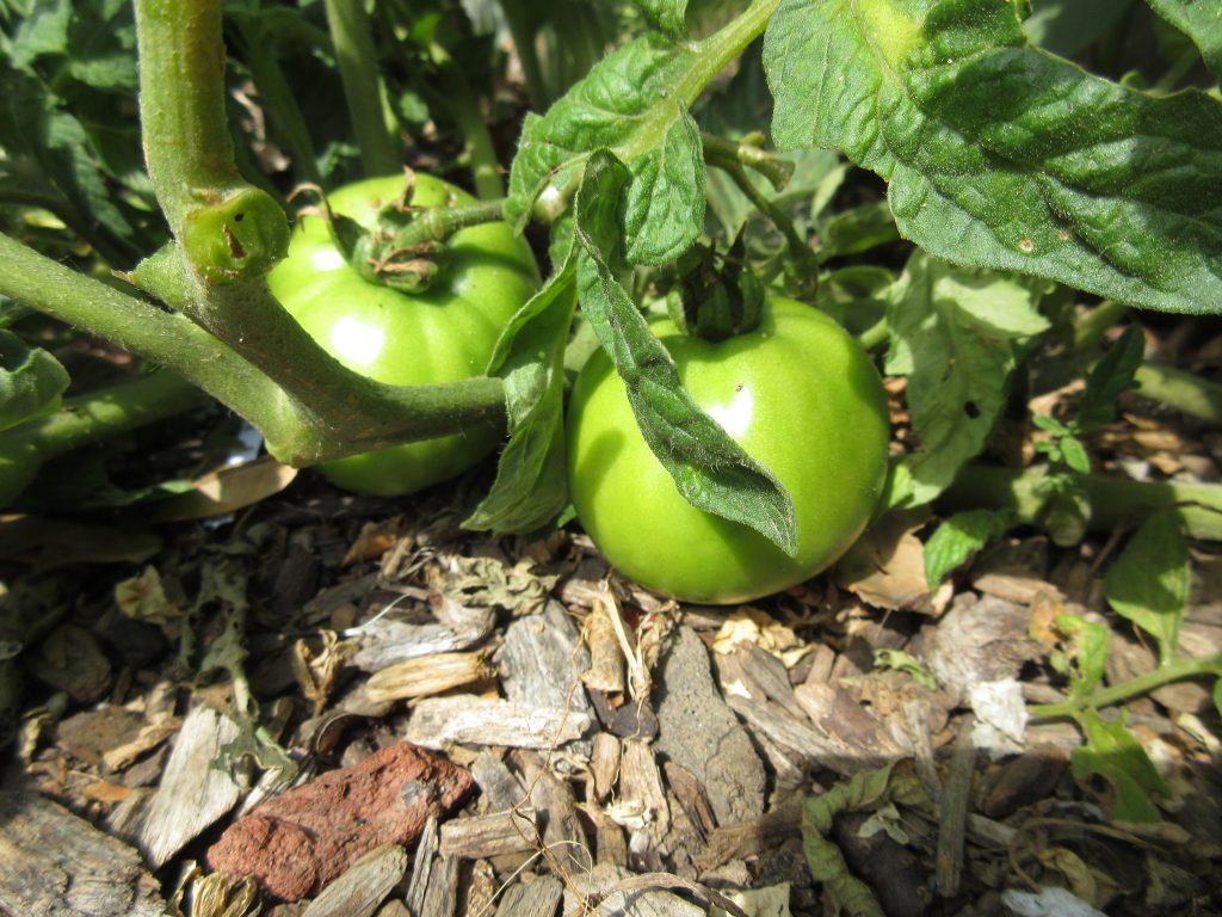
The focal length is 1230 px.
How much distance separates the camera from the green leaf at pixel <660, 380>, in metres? 0.211 m.
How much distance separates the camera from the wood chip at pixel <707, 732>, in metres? 0.264 m.
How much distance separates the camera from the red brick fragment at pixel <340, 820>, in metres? 0.246 m.
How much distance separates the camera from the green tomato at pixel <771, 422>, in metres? 0.243 m.
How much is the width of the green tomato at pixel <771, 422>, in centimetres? 6.7 cm.
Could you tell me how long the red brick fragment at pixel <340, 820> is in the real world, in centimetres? 5.4 cm.
